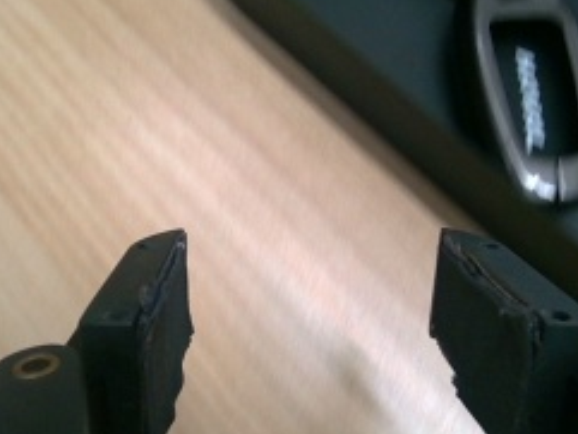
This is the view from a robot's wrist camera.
The point at 300,255 appears at a camera distance of 0.164 m.
The photo places the point at 46,236 at a depth of 0.165 m.
Seen from the camera, the point at 284,293 lies at a depth of 0.159 m.
The direct distance between the point at 284,293 and the point at 277,87 works out to 0.077 m.
The real-world distance between the point at 296,205 and the point at 300,255 is approximately 0.017 m.
From the lens, the point at 92,121 is about 0.183 m away.
The point at 277,87 has a depth from the camera of 0.190 m.
